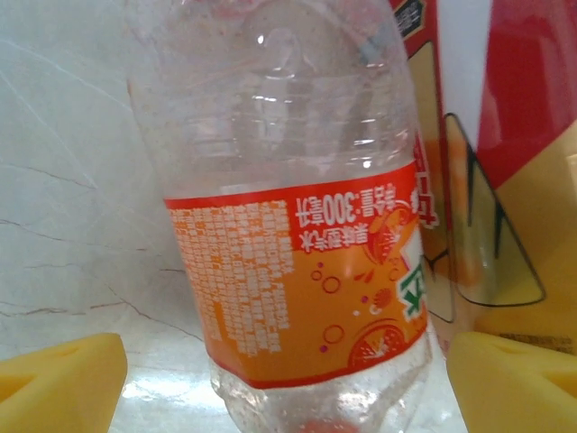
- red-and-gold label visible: yes
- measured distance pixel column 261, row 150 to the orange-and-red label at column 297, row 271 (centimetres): 2
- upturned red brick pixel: not in the image
